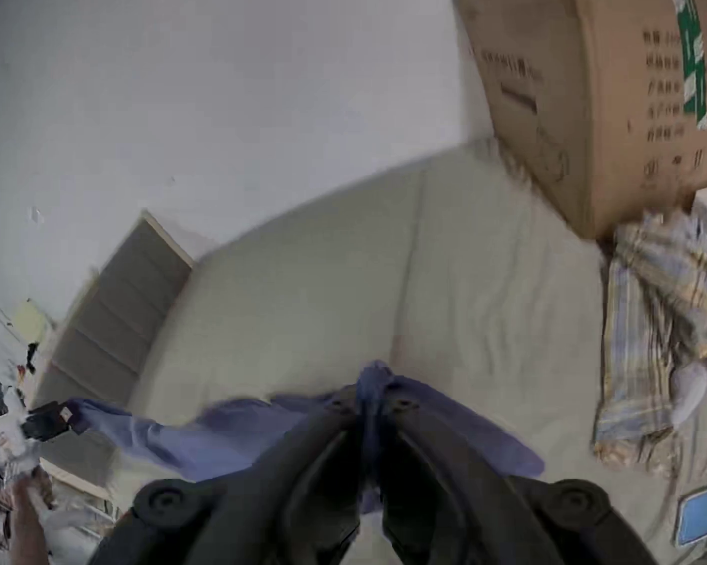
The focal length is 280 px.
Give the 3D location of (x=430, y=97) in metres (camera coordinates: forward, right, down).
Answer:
(0.780, 0.247, -0.612)

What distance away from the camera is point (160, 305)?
1.114 meters

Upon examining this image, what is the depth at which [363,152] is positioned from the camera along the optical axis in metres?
0.946

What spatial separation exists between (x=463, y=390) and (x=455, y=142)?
851mm

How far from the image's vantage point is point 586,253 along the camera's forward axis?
41.2cm

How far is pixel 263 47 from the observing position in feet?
2.223

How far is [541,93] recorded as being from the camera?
376 mm

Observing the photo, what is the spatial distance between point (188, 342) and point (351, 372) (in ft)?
2.172

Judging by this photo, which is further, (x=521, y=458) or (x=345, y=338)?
(x=345, y=338)

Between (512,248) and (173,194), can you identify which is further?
(173,194)

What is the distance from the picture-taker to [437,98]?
781mm

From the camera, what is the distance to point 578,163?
1.180ft

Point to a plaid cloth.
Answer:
[661, 313]

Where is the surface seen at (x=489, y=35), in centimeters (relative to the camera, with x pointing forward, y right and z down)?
(45.8, 32.2, -60.4)

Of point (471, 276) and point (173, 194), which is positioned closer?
point (471, 276)

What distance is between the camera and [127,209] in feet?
3.777

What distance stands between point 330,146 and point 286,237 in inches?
14.28

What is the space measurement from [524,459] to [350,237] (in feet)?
2.181
